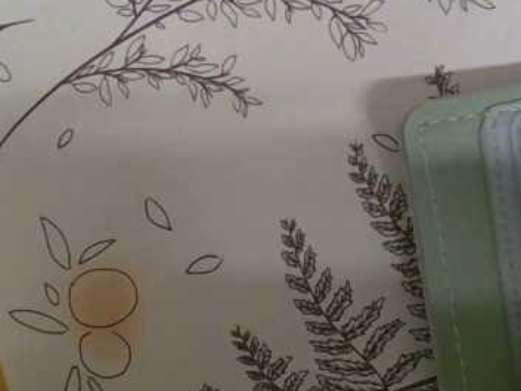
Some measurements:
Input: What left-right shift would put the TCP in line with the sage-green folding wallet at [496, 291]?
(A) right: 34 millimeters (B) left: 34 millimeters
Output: A
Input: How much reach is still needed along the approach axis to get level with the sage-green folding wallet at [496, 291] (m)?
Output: 0.005 meters
